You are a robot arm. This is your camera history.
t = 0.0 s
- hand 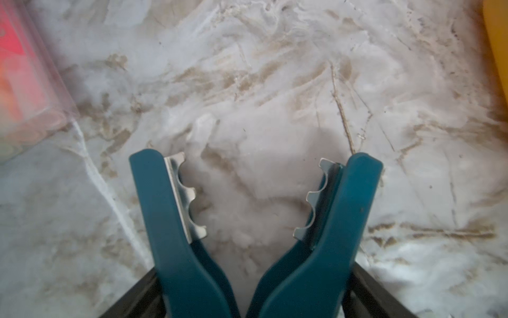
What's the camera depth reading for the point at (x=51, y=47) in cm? 11.0 cm.
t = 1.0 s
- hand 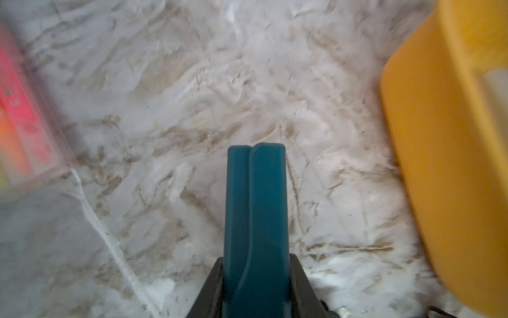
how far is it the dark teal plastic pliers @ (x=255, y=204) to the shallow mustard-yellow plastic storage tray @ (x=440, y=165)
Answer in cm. 12.3 cm.
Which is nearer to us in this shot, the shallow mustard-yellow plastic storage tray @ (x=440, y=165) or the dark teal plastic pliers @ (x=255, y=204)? The dark teal plastic pliers.
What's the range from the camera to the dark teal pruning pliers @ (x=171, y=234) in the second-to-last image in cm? 7.6 cm.
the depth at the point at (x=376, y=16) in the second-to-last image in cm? 12.4 cm.
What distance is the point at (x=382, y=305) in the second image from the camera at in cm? 13.8 cm.
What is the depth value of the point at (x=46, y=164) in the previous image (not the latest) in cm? 10.0 cm.
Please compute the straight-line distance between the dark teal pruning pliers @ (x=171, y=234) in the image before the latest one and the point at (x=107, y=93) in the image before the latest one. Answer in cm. 9.2 cm.
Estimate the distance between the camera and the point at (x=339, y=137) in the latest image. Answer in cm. 16.4 cm.
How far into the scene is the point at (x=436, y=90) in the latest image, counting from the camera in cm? 11.1 cm.
